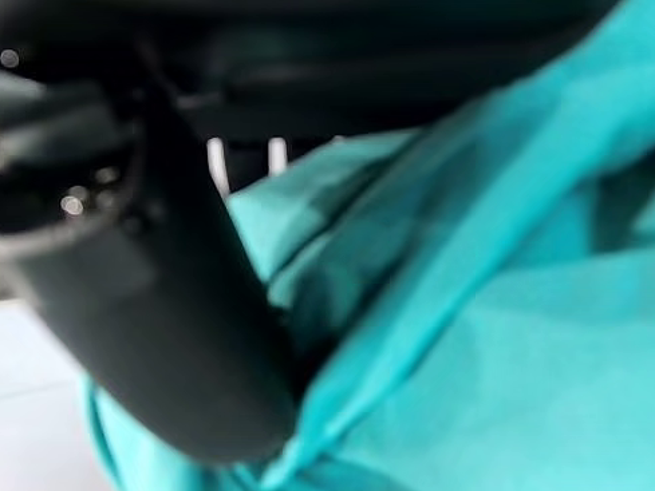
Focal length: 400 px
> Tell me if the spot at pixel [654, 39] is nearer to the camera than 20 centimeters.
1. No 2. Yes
2. Yes
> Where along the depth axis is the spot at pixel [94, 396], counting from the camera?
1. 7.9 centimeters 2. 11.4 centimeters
2. 11.4 centimeters
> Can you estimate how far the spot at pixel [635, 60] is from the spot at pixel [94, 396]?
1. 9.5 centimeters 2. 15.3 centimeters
2. 15.3 centimeters
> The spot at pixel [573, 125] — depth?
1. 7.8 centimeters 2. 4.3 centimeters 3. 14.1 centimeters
1. 7.8 centimeters
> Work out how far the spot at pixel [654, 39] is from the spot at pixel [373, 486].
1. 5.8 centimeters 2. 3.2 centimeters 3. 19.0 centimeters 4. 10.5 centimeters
4. 10.5 centimeters
